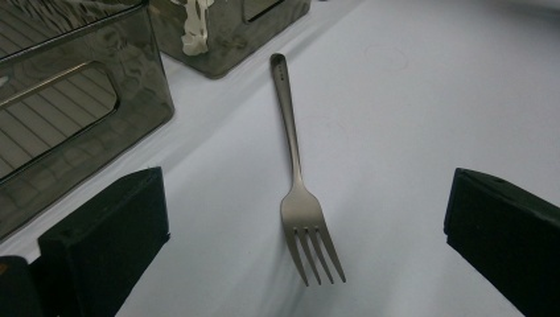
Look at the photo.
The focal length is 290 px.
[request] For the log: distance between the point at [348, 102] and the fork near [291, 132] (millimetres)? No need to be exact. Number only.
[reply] 59
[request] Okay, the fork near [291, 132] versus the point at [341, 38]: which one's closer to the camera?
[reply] fork near [291, 132]
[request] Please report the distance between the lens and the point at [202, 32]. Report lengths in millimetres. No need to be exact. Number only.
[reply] 192
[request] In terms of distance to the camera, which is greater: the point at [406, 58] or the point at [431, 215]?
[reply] point at [406, 58]
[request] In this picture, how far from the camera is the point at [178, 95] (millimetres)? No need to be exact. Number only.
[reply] 209
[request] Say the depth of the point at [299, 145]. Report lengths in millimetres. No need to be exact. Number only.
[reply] 191
